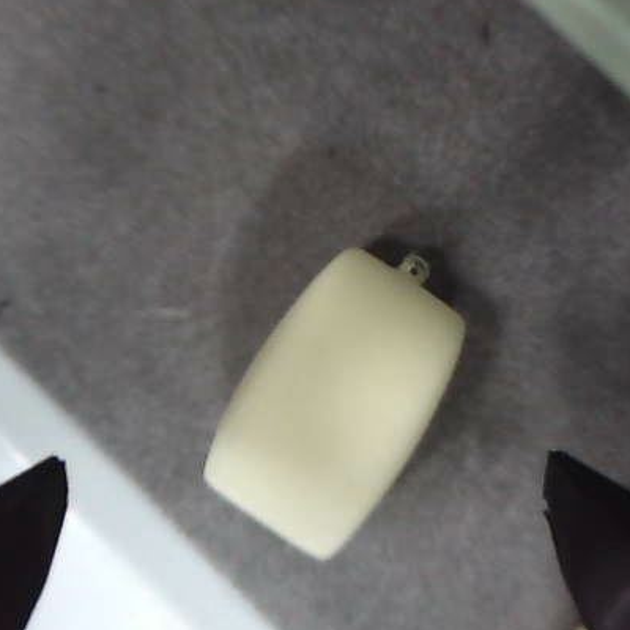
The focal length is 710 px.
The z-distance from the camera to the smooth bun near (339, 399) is 14 cm.
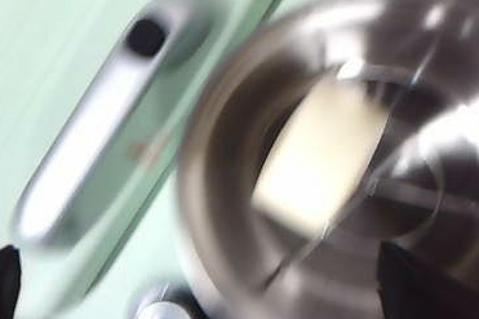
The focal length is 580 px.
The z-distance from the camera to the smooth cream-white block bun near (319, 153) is 23 cm.
